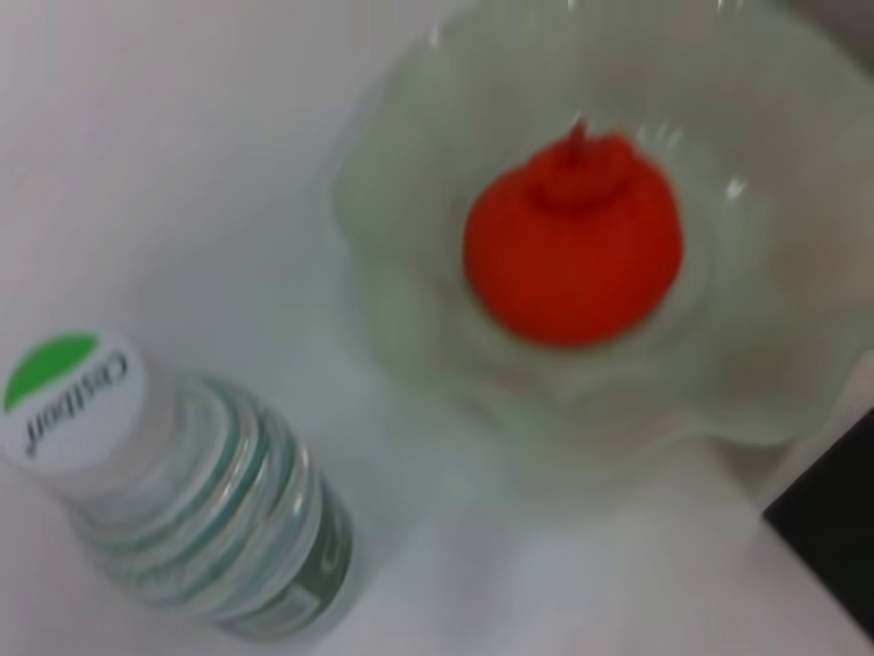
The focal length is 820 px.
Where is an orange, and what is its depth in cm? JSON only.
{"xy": [574, 252], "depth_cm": 31.0}
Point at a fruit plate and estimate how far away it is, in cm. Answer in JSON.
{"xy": [398, 330], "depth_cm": 30.8}
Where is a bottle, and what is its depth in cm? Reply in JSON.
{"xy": [179, 507], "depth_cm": 19.2}
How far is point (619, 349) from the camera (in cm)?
34.4
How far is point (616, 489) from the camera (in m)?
0.323
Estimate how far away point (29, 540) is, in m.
0.331
